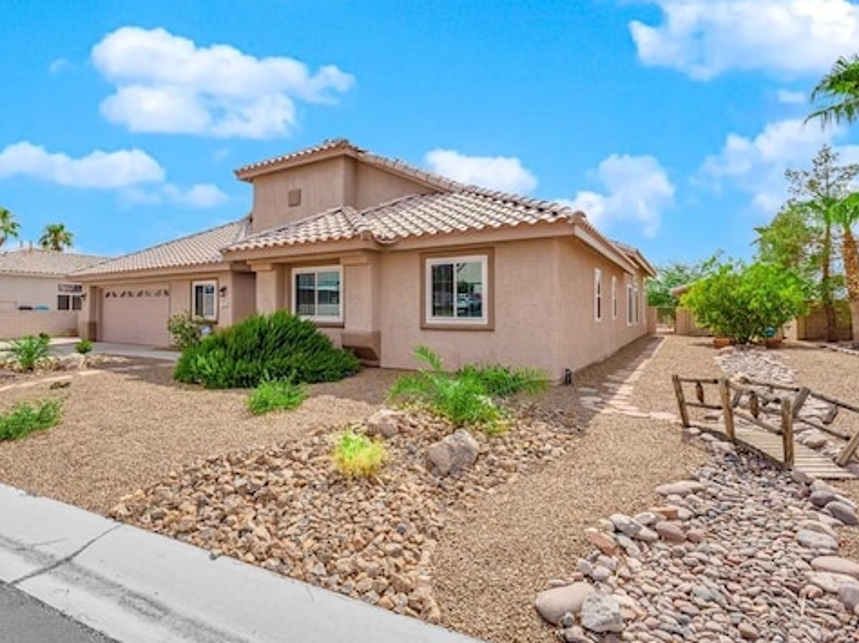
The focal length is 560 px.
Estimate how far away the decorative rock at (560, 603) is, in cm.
379.5
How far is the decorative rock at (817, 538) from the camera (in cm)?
463.3
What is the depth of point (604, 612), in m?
3.633
